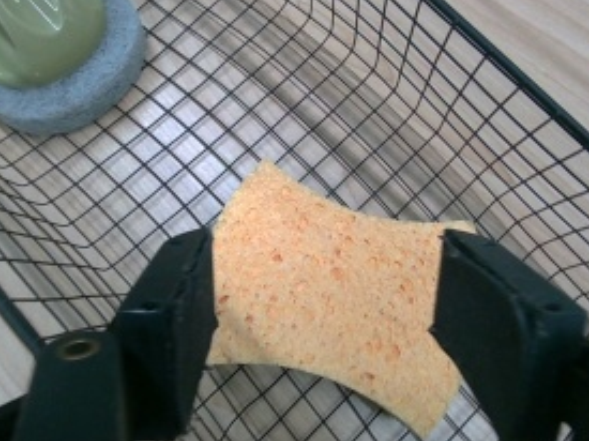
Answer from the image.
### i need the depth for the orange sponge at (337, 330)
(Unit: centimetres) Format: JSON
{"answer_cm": 15.8}

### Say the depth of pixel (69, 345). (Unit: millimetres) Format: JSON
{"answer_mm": 65}

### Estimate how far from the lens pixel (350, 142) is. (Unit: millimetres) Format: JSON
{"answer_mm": 208}

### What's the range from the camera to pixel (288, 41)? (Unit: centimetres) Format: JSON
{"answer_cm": 21.8}

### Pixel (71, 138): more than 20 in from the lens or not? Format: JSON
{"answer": false}

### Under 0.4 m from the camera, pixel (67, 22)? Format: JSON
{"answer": true}

